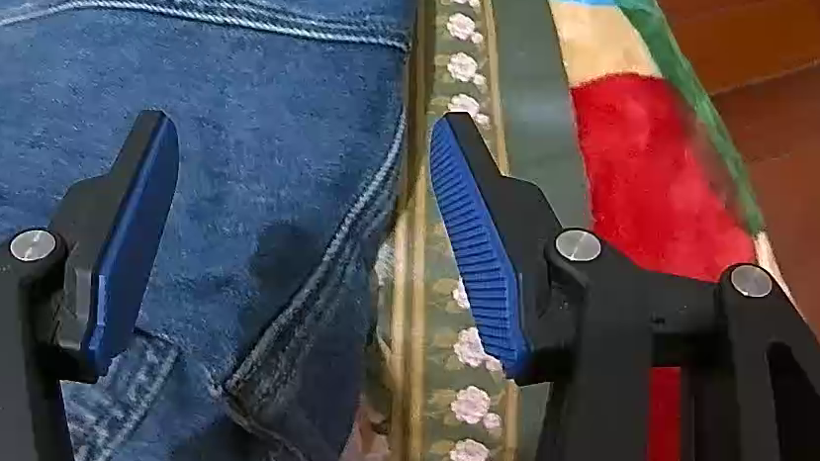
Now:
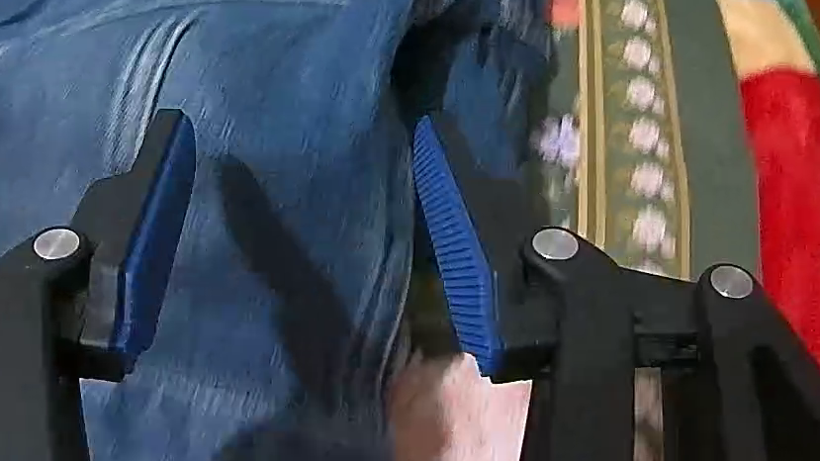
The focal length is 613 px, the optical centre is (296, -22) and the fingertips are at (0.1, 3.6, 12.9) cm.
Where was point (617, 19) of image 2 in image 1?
[444, 31]
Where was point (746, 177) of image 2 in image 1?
[575, 180]
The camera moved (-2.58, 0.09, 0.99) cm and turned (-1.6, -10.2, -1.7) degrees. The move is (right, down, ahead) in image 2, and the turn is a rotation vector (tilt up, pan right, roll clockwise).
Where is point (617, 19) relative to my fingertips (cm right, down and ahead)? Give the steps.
In image 1: (444, 31)
Lens distortion: too large to triangulate
Estimated depth: about 21.5 cm
Right of the camera: about 12.6 cm
Down from the camera: about 1.6 cm
Offset = (right, down, depth) - fingertips = (12.6, 1.6, 21.5) - (0.1, 3.6, 12.9) = (12.5, -2.0, 8.6) cm
Between the fingers? no
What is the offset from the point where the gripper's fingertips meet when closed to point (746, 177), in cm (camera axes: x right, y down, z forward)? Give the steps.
In image 1: (575, 180)
Lens distortion: too large to triangulate
Estimated depth: about 15.3 cm
Right of the camera: about 14.8 cm
Down from the camera: about 6.6 cm
Offset = (right, down, depth) - fingertips = (14.8, 6.6, 15.3) - (0.1, 3.6, 12.9) = (14.7, 3.0, 2.4) cm
Between the fingers? no
